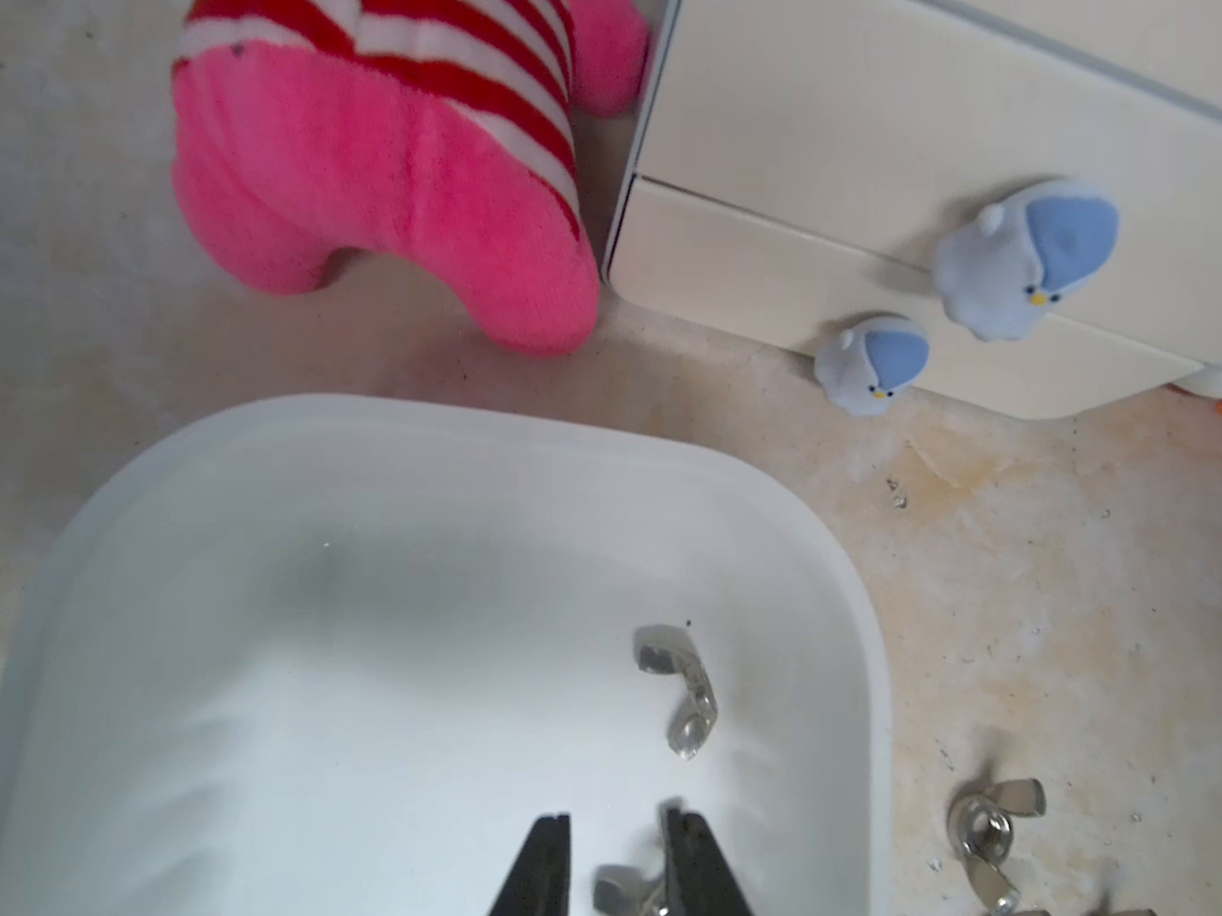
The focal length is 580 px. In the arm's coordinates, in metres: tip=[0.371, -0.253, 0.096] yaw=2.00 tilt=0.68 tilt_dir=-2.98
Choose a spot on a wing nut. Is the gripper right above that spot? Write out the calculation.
Wing nut: pixel (619, 892)
Going straight down, the gripper lands at: (580, 749)
Gap right in the image ≈ 0.012 m
Gap up in the image ≈ -0.037 m
Image right, in the arm's axes = (cos(yaw), sin(yaw)) = (cos(2.00), sin(2.00)) = (-0.416, 0.909)
Image up, in the arm's axes = (-sin(yaw), cos(yaw)) = (-0.909, -0.416)
Move = gap right * image right + gap up * image up = 0.012 * (-0.416, 0.909) + (-0.037) * (-0.909, -0.416) = (0.029, 0.026) m
New position = tip + move = (0.371, -0.253) + (0.029, 0.026) = (0.400, -0.227) m
Distance to move = sqrt(0.029^2 + 0.026^2) = 0.039 m
Lined up (within 0.02 m)? 0.039 >= 0.02, so no
